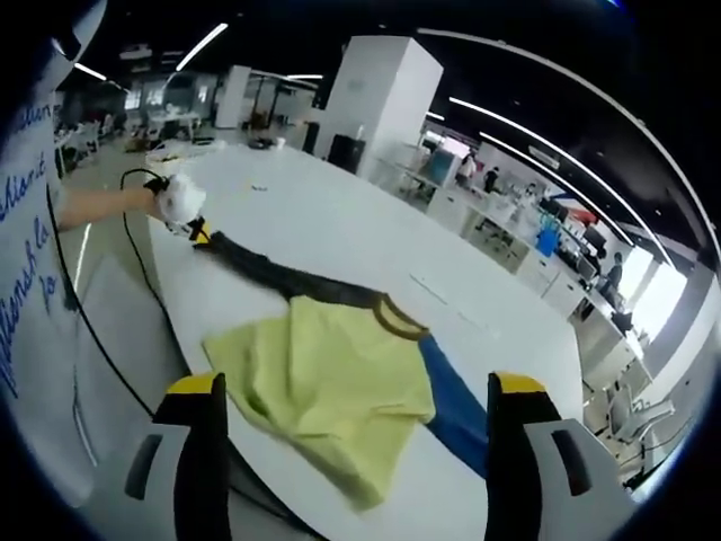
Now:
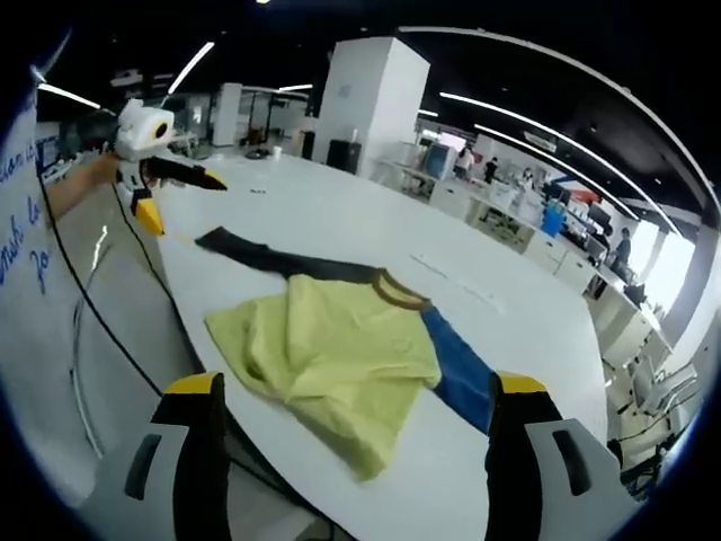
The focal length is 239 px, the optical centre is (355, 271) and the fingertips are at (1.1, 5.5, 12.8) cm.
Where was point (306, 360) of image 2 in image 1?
[309, 394]
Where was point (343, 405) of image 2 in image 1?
[344, 442]
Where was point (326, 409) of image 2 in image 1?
[328, 446]
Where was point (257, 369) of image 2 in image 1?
[260, 403]
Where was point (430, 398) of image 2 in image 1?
[425, 435]
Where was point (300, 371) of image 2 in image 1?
[303, 407]
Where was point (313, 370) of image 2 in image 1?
[316, 406]
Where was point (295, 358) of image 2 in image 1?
[297, 392]
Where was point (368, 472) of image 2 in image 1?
[367, 503]
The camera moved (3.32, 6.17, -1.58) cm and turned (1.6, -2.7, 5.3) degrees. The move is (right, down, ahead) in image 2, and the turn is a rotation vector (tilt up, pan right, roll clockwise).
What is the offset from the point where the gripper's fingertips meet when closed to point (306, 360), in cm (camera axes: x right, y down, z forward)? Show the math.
Match in image 1: (309, 394)
Lens distortion: too large to triangulate
Depth by eye ≈ 31.5 cm
Right of the camera ≈ -6.8 cm
Down from the camera ≈ 12.4 cm
From the fingertips = (right, down, depth) - fingertips = (-6.8, 12.4, 31.5) - (1.1, 5.5, 12.8) = (-7.9, 6.9, 18.7) cm
Is that point where the fingertips would close? no
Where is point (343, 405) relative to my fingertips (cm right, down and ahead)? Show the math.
Match in image 1: (344, 442)
Lens distortion: too large to triangulate
Depth by eye ≈ 26.4 cm
Right of the camera ≈ -1.6 cm
Down from the camera ≈ 16.6 cm
From the fingertips = (right, down, depth) - fingertips = (-1.6, 16.6, 26.4) - (1.1, 5.5, 12.8) = (-2.7, 11.1, 13.6) cm
Is that point where the fingertips would close? no
